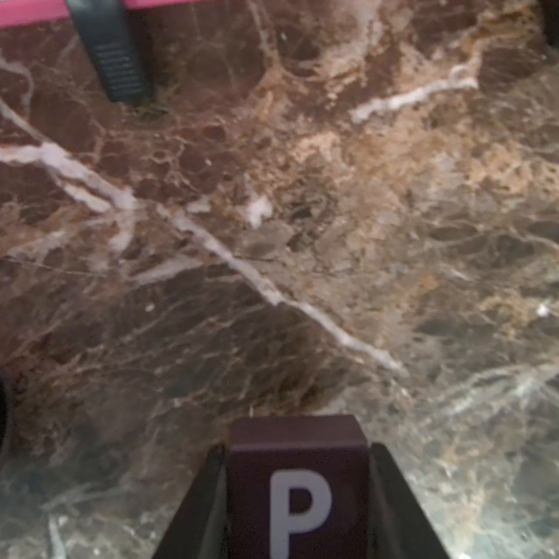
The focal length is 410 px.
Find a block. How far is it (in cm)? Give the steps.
Pixel: (297, 461)
Edge pixels: (227, 504), (367, 502)
Size in pixels = √((367 - 227)² + (504 - 502)²) = 140 px
Physical size ≈ 2.7 cm
Distance = focal length · physical size / size in pixels = 410 · 2.7 / 140 = 7.9 cm
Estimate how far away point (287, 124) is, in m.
0.127
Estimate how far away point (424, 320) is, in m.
0.121
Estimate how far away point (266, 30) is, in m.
0.130
